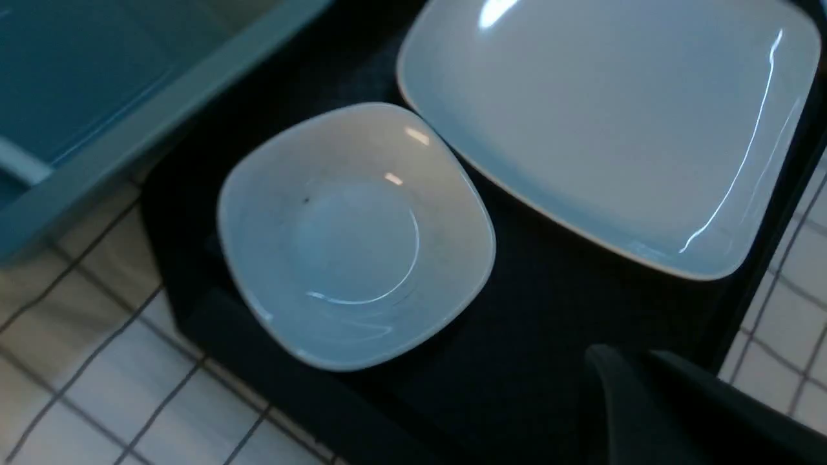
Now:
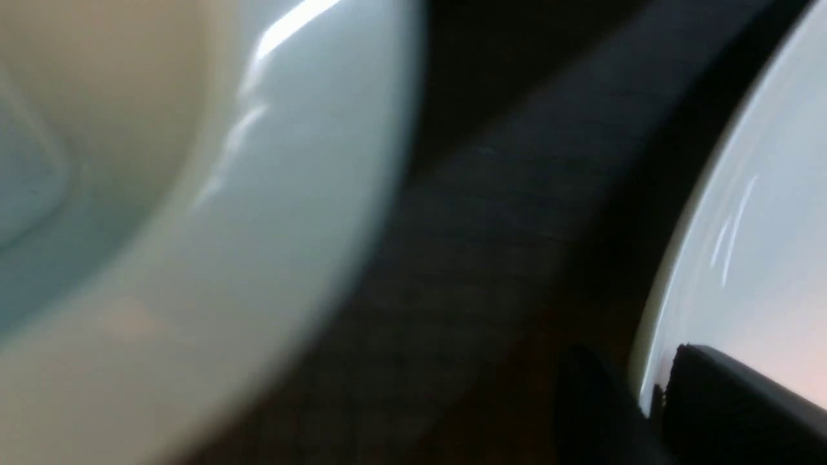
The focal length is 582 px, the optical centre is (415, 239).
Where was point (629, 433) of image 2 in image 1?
on the gripper
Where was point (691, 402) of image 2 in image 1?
on the gripper
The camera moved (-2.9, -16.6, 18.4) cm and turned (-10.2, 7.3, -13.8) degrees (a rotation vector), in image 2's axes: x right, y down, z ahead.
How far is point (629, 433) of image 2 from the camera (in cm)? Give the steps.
Match in image 1: it moves with the camera, so can't triangulate
Depth ≈ 8.6 cm
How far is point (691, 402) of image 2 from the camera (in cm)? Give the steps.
Match in image 1: it moves with the camera, so can't triangulate
Depth ≈ 10.0 cm
